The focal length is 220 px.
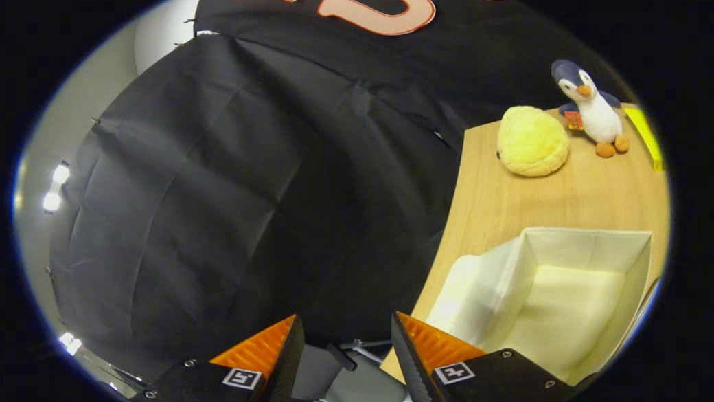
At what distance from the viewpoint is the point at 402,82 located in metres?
0.720

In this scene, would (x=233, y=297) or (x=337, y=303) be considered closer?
(x=233, y=297)

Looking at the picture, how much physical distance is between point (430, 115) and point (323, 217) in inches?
24.28

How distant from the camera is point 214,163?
641 mm

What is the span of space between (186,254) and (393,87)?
3.265 ft

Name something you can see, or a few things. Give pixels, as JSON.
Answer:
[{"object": "grey chair", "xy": [362, 394]}]

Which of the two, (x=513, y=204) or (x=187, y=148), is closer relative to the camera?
(x=513, y=204)

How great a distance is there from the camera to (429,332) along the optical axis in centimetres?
9.8

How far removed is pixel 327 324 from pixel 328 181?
640mm

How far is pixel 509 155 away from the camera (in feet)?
1.149

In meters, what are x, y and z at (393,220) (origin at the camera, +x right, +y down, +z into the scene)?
(0.150, 0.092, 0.923)

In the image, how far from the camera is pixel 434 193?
940mm

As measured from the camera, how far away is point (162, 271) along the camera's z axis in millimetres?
508

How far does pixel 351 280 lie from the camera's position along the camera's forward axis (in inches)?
32.38

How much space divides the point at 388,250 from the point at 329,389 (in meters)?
0.953

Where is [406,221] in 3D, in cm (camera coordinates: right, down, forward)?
(21.1, 9.8, 94.9)

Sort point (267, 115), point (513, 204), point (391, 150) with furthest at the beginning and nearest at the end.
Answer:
point (391, 150) → point (267, 115) → point (513, 204)

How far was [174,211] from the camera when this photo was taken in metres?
0.563
